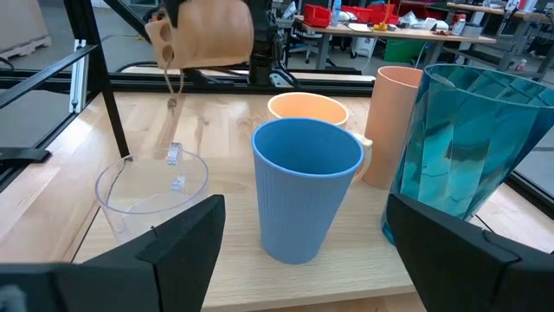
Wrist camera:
If your gaze crosses the photo side to side and lands on the blue cup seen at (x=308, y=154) later than the teal tumbler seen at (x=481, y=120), which edge is it heading toward, right or left?
left

Would moving the gripper left in the camera's view bring it closer to the teal tumbler?
no

Scanning the photo from top to bottom, do you reach the blue cup before the tan mug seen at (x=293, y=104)?
no

